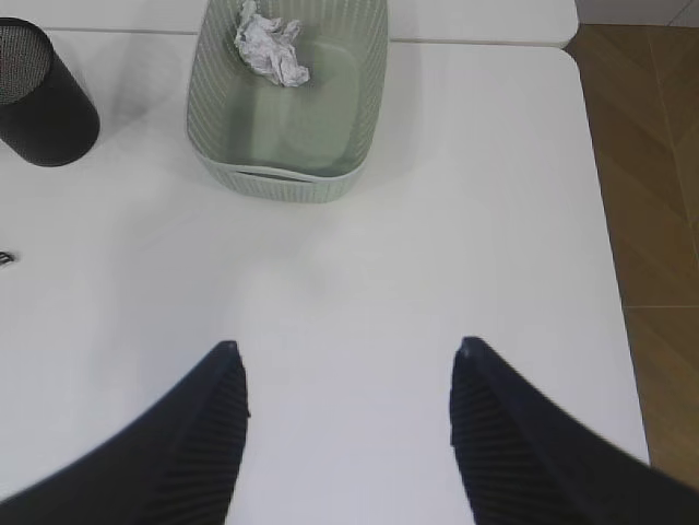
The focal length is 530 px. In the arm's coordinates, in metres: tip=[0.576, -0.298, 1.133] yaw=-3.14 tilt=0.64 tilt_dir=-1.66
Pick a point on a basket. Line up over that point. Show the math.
Basket: pixel (292, 144)
Where the gripper would land: (312, 355)
Error right in the image ~ -0.021 m
Error up in the image ~ 0.200 m
Image right, in the arm's axes = (cos(yaw), sin(yaw)) = (cos(-3.14), sin(-3.14)) = (-1.000, -0.002)
Image up, in the arm's axes = (-sin(yaw), cos(yaw)) = (0.002, -1.000)
Move = error right * image right + error up * image up = -0.021 * (-1.000, -0.002) + 0.200 * (0.002, -1.000) = (0.021, -0.200) m
Target = tip + move = (0.576, -0.298) + (0.021, -0.200) = (0.597, -0.498) m
Distance to move = sqrt(0.021**2 + (-0.200)**2) = 0.201 m
Lined up before the move (within 0.02 m)? 0.201 >= 0.02, so no
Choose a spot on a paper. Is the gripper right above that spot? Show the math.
Paper: pixel (265, 48)
Where the gripper would land: (312, 355)
Error right in the image ~ -0.044 m
Error up in the image ~ 0.273 m
Image right, in the arm's axes = (cos(yaw), sin(yaw)) = (cos(-3.14), sin(-3.14)) = (-1.000, -0.002)
Image up, in the arm's axes = (-sin(yaw), cos(yaw)) = (0.002, -1.000)
Move = error right * image right + error up * image up = -0.044 * (-1.000, -0.002) + 0.273 * (0.002, -1.000) = (0.045, -0.273) m
Target = tip + move = (0.576, -0.298) + (0.045, -0.273) = (0.621, -0.571) m
Distance to move = sqrt(0.045**2 + (-0.273)**2) = 0.277 m
Lined up (within 0.02 m)? 0.277 >= 0.02, so no
